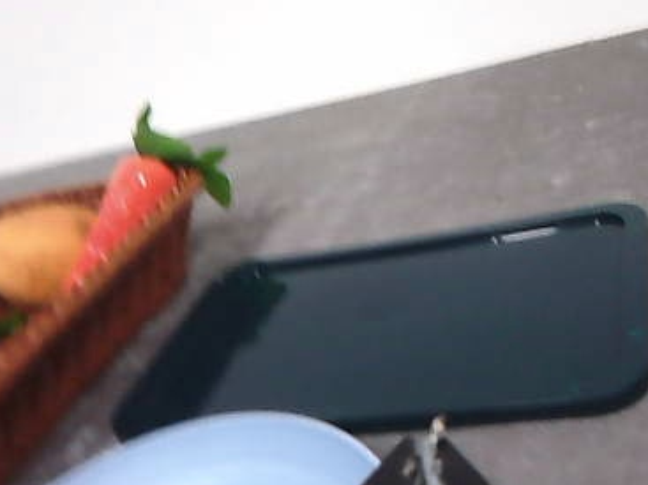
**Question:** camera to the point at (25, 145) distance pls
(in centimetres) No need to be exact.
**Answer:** 95 cm.

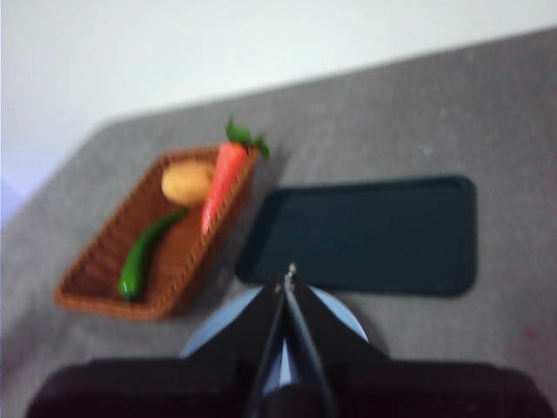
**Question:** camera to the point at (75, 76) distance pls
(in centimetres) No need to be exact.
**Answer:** 94 cm.

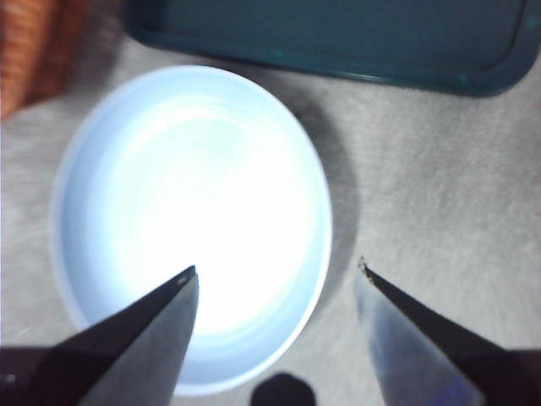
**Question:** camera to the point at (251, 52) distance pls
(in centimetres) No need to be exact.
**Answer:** 25 cm.

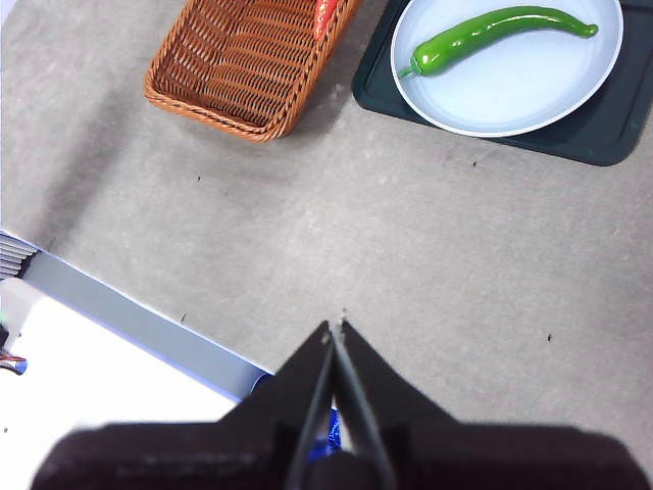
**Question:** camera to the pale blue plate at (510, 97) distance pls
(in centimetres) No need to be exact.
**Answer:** 43 cm.

